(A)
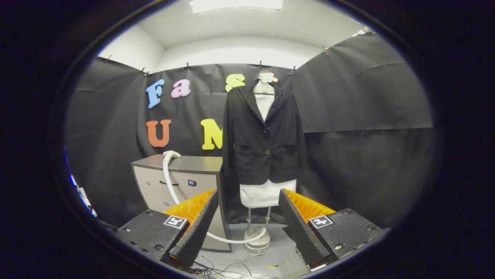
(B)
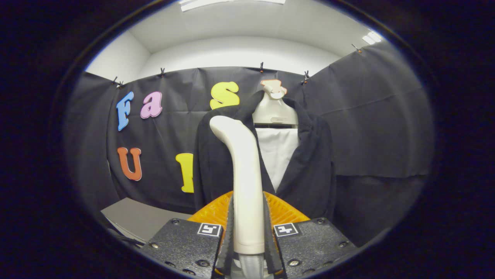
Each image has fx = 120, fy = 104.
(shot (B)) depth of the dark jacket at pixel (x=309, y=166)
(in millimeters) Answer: 294 millimetres
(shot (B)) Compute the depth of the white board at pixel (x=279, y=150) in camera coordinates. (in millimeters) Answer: 307 millimetres
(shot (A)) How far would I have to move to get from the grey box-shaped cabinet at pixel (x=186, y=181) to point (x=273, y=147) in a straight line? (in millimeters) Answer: 475 millimetres
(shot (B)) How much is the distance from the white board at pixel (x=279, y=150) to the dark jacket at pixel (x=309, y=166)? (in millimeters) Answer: 96 millimetres
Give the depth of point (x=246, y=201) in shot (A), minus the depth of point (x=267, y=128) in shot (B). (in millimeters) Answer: 294 millimetres
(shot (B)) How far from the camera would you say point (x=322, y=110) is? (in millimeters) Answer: 651 millimetres
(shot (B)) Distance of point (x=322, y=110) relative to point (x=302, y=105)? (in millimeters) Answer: 219 millimetres
